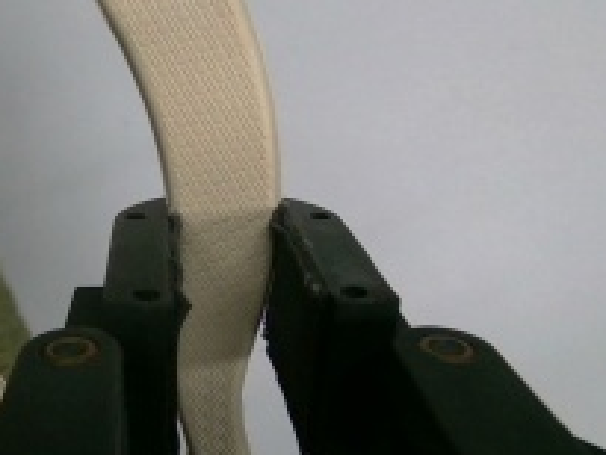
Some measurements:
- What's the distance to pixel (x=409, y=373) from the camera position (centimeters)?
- It's roughly 7.3 centimeters from the lens.
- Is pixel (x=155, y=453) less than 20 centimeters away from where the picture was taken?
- yes
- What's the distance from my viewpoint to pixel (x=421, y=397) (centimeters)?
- Pixel (x=421, y=397) sits about 6.9 centimeters away.
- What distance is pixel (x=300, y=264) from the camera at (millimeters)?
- 85 millimeters or so.
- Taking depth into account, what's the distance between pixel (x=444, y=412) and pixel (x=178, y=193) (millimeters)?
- Best guess: 45 millimeters.
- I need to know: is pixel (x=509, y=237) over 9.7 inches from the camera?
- yes
